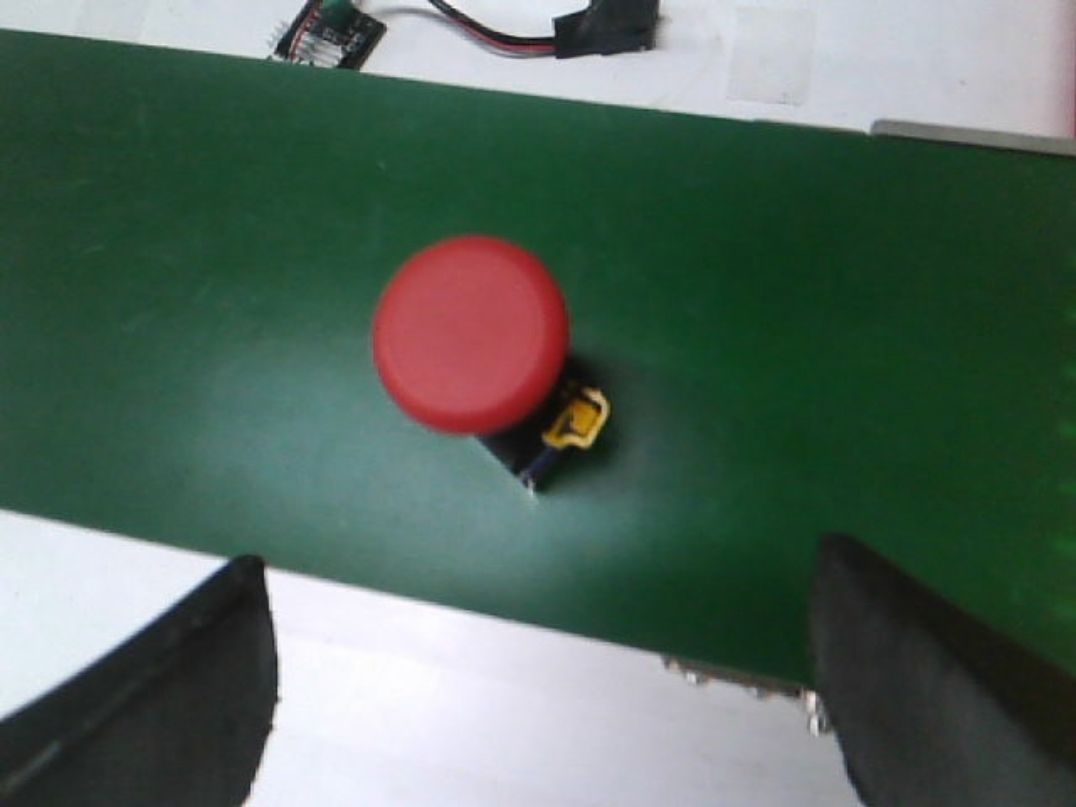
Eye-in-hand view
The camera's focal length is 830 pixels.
How wide must the gripper open to fit around the red button at 471,333? Use centimeters.
3.8

